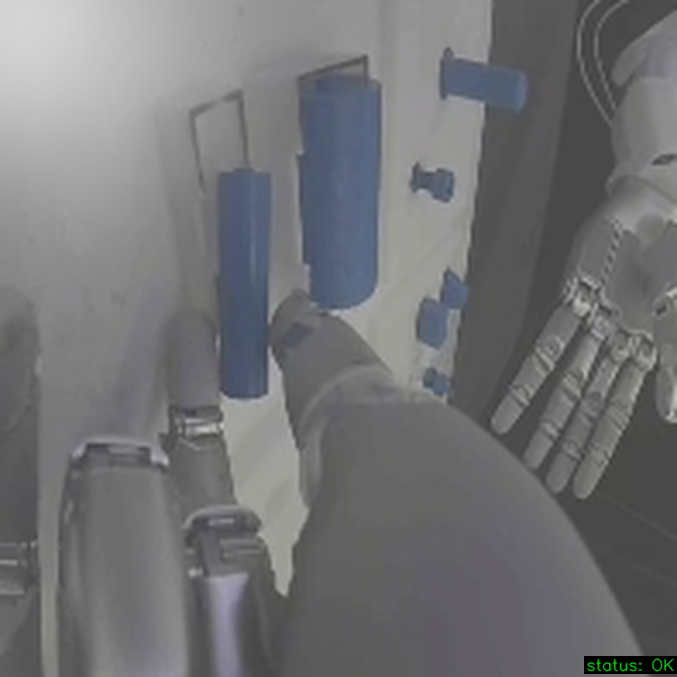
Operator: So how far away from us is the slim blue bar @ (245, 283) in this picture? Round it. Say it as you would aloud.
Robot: thirteen centimetres
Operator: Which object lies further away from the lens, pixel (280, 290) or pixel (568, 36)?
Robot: pixel (568, 36)
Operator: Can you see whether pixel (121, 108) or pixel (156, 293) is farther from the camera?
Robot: pixel (156, 293)
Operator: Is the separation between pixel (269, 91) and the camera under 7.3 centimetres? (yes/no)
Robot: no
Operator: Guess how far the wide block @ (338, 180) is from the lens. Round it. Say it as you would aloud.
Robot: fourteen centimetres
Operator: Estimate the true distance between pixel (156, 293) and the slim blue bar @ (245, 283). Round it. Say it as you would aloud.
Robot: three centimetres
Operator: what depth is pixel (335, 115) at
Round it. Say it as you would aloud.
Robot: fourteen centimetres
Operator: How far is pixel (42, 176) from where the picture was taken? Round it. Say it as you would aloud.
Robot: nine centimetres
